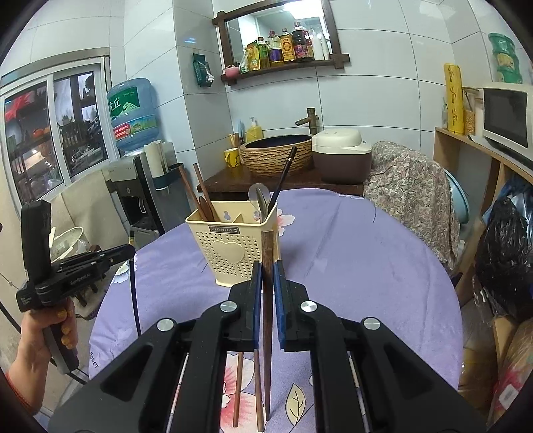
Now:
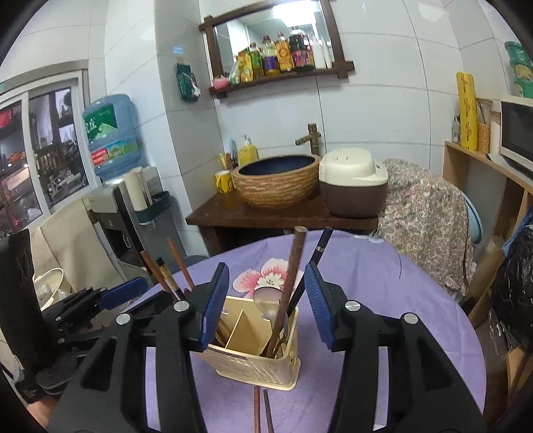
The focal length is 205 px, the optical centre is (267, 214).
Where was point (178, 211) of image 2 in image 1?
[190, 180]
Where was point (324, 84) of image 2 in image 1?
[323, 73]
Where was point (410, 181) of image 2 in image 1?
[393, 155]
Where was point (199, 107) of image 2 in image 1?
[212, 91]
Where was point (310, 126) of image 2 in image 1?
[309, 109]
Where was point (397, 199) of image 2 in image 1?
[382, 170]
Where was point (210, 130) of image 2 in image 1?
[221, 112]
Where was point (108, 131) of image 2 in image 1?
[131, 109]
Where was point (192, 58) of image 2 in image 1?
[206, 48]
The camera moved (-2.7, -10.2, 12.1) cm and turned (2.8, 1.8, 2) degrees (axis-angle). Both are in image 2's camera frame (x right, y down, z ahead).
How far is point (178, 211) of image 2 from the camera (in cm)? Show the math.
Same point in image 1: (190, 180)
Lens distortion: too large to triangulate
Estimated depth ≈ 97.1 cm
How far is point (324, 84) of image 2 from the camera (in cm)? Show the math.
Same point in image 1: (323, 73)
Lens distortion: too large to triangulate
Estimated depth ≈ 83.4 cm
